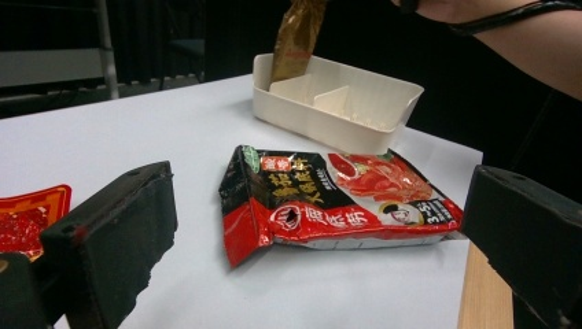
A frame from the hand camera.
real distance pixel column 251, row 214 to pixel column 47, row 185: 19 cm
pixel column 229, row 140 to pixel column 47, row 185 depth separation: 13 cm
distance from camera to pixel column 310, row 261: 24 cm
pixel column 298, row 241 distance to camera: 22 cm
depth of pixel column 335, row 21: 97 cm
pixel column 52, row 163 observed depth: 29 cm
